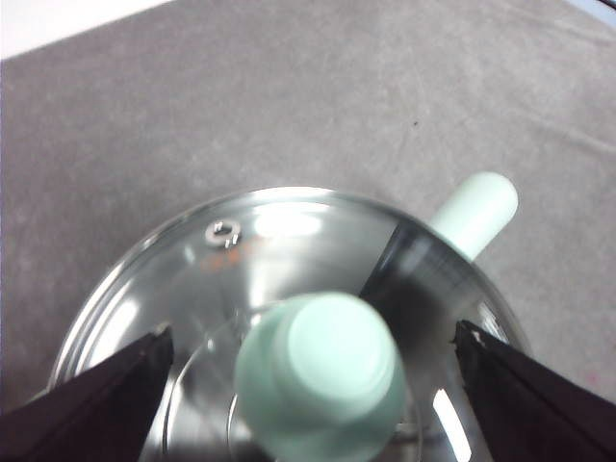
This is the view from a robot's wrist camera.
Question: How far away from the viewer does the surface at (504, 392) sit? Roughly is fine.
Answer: 9 cm

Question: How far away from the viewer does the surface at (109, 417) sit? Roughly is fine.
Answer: 9 cm

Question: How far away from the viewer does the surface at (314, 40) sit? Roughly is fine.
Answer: 48 cm

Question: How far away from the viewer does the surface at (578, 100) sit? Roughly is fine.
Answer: 49 cm

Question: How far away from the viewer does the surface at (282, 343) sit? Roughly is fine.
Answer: 11 cm

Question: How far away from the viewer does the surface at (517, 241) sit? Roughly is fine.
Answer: 37 cm

